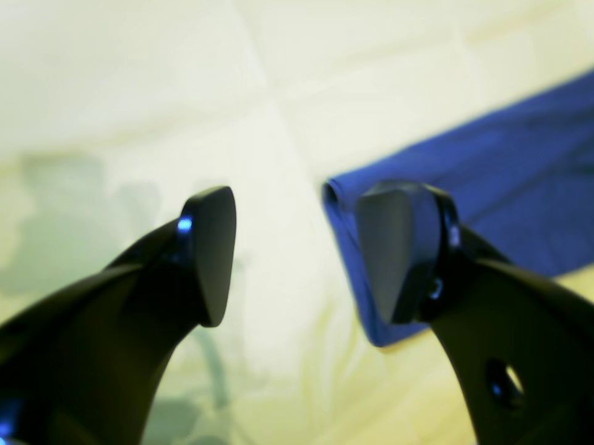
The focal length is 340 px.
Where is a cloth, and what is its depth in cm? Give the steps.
Location: (568, 173)
Edges: (492, 113), (561, 274)
Size in pixels = sqrt((561 - 492)^2 + (274 - 113)^2) = 175 px
True size ≈ 19.1 cm
Distance = focal length * true size / size in pixels = 340 * 19.1 / 175 = 37.1 cm
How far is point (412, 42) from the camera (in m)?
0.352
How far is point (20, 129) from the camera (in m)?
0.245
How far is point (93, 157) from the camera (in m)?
0.258
